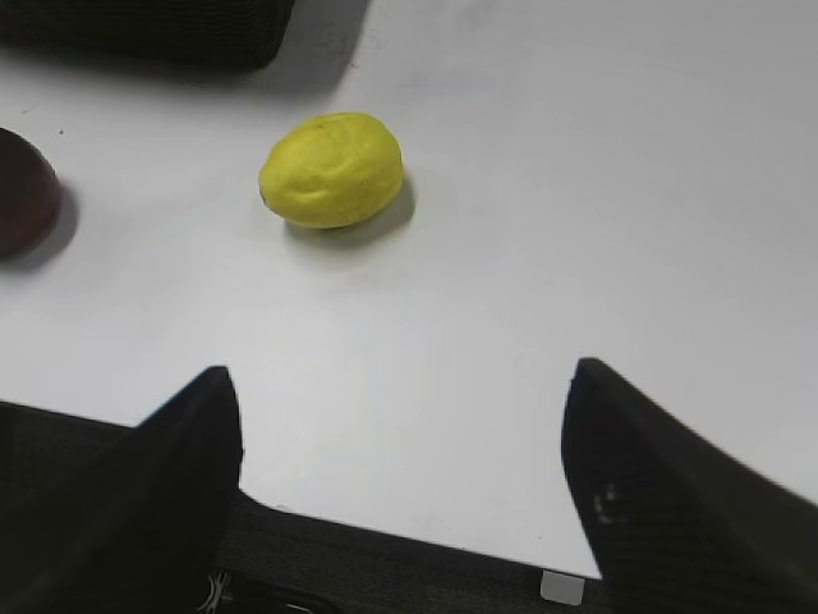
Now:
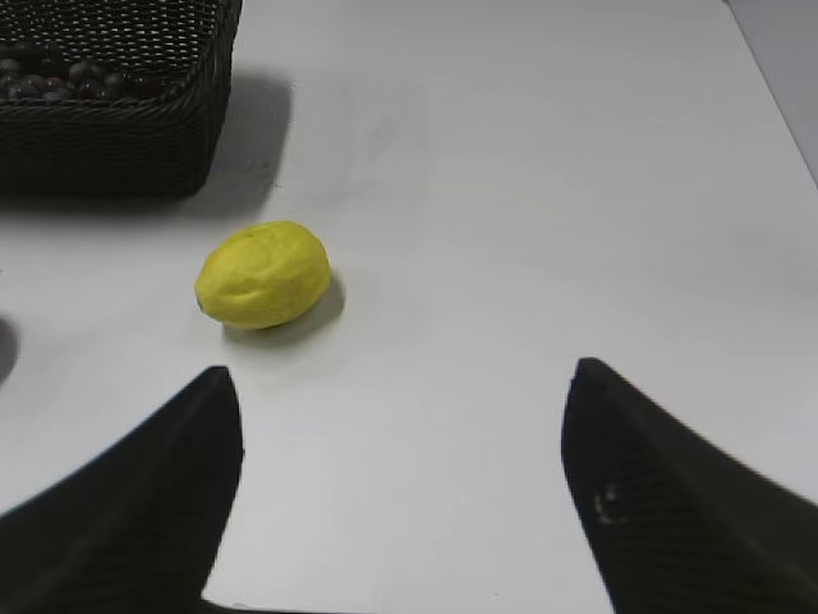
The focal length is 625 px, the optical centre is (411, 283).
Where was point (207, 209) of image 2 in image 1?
[277, 85]
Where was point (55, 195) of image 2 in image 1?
[120, 52]
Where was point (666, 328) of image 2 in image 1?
[772, 281]
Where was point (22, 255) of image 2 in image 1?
[85, 116]
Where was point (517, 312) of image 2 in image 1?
[603, 243]
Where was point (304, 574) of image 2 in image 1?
[348, 487]
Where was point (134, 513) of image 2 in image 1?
on the gripper
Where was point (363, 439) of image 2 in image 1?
[420, 359]
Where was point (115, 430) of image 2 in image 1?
[172, 315]
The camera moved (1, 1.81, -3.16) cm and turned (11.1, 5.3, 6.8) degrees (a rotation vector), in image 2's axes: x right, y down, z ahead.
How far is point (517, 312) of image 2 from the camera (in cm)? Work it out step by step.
Match in image 1: (603, 243)
Lens distortion: small
Corrected for the turn = (603, 243) rotated by (-11.1, -5.3, -6.8) degrees = (543, 345)
Shift in y = 345 - 312 = 33 px
Pixels from centre = 345 - 283 = 62 px
Depth = (focal length * move down - pixels from centre * move ahead) / shift = (625 * 1.81 - 62 * (-3.16)) / 33 = (1131.25 - (-195.92)) / 33 = 1327.17 / 33 = 40.2 cm
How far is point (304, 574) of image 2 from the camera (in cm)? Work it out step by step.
Match in image 1: (348, 487)
Lens distortion: small
Corrected for the turn = (348, 487) rotated by (-11.1, -5.3, -6.8) degrees = (315, 646)
Shift in y = 646 - 574 = 72 px
Pixels from centre = 646 - 283 = 363 px
Depth = (focal length * move down - pixels from centre * move ahead) / shift = (625 * 1.81 - 363 * (-3.16)) / 72 = (1131.25 - (-1147.08)) / 72 = 2278.33 / 72 = 31.6 cm
